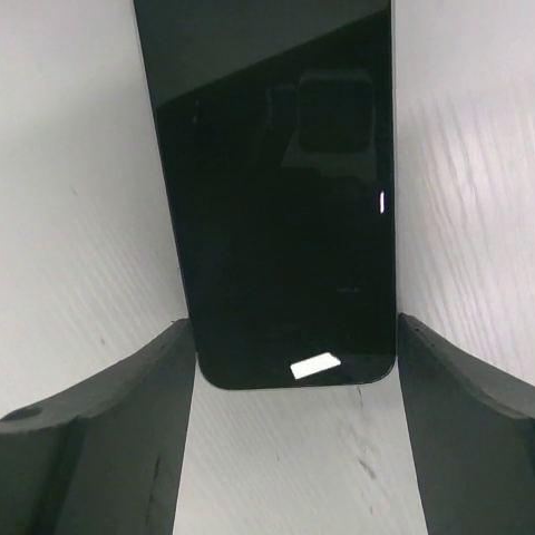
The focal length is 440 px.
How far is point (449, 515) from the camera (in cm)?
9.4
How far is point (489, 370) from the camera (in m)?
0.09
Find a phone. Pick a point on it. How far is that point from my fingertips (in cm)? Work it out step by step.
Where the fingertips would meet: at (298, 324), depth: about 14.9 cm
Phone: at (275, 188), depth: about 13.1 cm
Ahead = object depth - fingertip depth = 13.1 - 14.9 = -1.8 cm
Right of the fingertips: about -0.7 cm
Down from the fingertips: about -4.3 cm
Straight-line distance = sqrt(ahead^2 + right^2 + down^2) = sqrt((-1.8)^2 + (-0.7)^2 + (-4.3)^2) = 4.7 cm
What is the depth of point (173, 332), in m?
0.12
